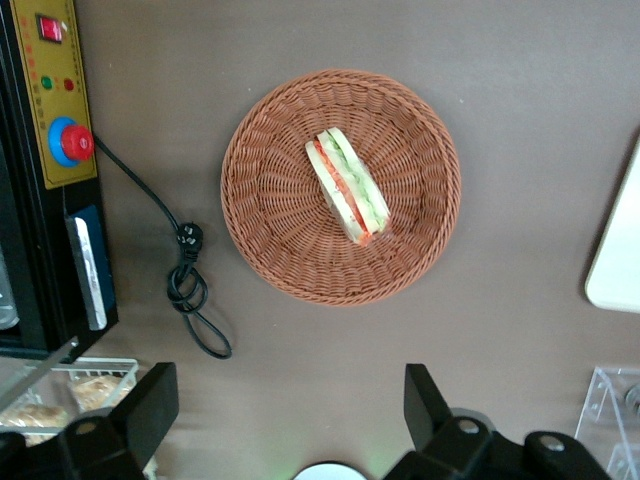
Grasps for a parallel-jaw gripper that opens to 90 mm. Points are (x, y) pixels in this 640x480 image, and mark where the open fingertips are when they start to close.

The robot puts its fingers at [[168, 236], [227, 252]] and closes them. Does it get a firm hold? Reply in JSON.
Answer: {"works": false, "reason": "off_balance"}

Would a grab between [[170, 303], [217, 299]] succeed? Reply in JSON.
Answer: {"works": true}

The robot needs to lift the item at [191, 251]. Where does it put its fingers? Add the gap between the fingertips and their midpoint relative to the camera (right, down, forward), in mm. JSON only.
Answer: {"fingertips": [[165, 286], [213, 289]], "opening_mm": 72, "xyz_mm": [-200, 64, 580]}

